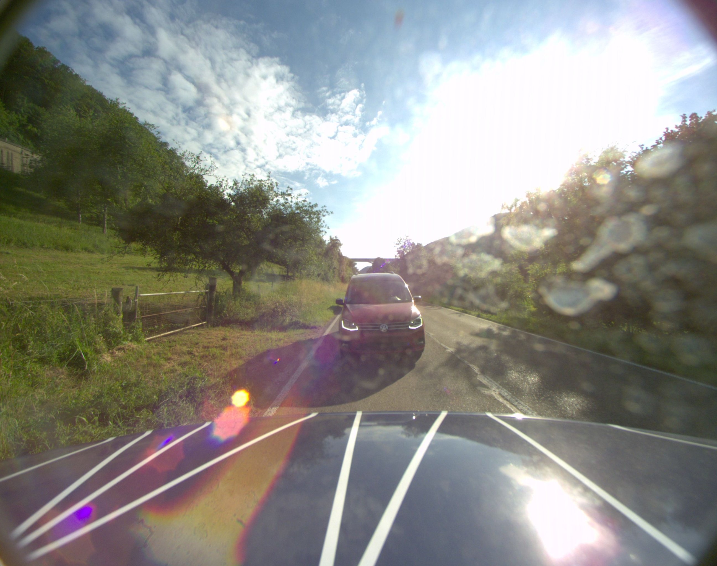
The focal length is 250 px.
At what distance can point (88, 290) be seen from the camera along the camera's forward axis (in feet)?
41.1

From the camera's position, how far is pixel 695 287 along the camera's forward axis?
6418 millimetres

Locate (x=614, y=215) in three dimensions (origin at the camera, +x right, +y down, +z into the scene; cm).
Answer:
(714, -197, 707)

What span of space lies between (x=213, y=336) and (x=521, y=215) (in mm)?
18910

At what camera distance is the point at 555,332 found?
7.27m

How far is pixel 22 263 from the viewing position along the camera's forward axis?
15.0 metres

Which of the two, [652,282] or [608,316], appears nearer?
[652,282]

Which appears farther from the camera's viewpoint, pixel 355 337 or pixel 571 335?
pixel 571 335

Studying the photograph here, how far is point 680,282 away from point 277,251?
14230 millimetres

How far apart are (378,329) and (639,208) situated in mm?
9528

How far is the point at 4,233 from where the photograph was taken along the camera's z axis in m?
18.1

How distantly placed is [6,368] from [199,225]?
31.6 feet

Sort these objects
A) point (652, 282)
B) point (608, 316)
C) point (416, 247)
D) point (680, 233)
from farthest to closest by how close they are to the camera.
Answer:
point (416, 247), point (608, 316), point (652, 282), point (680, 233)

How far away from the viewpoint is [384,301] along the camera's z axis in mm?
6898

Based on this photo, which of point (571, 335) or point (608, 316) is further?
point (608, 316)

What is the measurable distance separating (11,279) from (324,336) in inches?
616

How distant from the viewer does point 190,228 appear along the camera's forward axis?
10.5 meters

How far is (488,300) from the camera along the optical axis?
16421mm

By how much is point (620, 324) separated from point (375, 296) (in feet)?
32.9

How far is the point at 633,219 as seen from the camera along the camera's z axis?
7764 millimetres

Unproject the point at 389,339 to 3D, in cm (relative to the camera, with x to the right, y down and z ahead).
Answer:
(54, 100, 467)

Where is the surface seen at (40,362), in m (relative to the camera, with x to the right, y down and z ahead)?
(-4.38, 1.05, 3.45)

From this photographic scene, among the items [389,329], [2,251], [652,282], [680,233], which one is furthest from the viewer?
[2,251]
